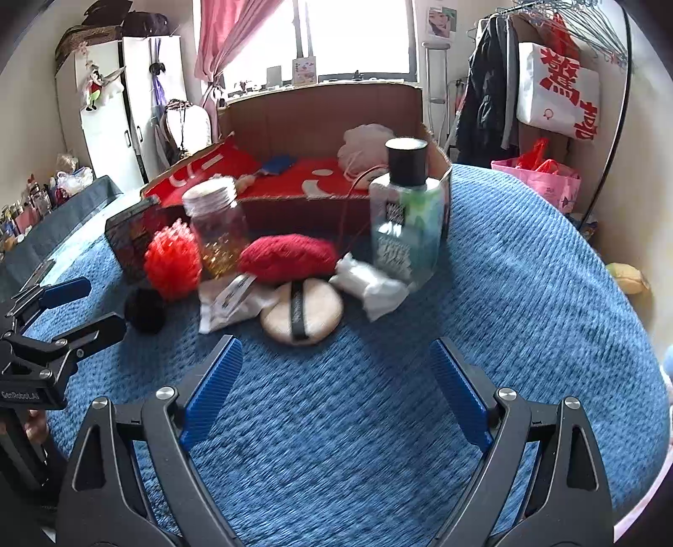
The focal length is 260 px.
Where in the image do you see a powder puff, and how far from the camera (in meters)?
(301, 312), 0.164 meters

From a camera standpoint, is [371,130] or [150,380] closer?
[150,380]

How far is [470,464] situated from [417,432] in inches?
1.34

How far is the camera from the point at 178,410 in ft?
0.197

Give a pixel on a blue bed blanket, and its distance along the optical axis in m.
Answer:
(526, 274), 0.182 m

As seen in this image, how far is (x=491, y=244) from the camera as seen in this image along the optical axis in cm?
22.2

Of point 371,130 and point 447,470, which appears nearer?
point 447,470

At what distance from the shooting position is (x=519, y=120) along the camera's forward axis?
0.663 m

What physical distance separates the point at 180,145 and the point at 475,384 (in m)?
1.960

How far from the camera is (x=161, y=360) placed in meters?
0.143

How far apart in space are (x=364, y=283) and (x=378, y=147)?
25.6 centimetres

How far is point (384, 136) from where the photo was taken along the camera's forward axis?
0.340 meters

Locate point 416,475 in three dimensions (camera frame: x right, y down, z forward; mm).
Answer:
(38, 95, 86)

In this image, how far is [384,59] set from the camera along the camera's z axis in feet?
4.530

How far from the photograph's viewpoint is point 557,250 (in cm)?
20.2

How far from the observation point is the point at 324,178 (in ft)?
1.198

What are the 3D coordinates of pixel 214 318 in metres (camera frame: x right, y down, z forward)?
(-0.082, 0.034, 0.162)

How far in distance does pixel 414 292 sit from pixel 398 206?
0.063 metres

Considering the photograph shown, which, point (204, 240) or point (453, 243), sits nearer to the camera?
point (204, 240)
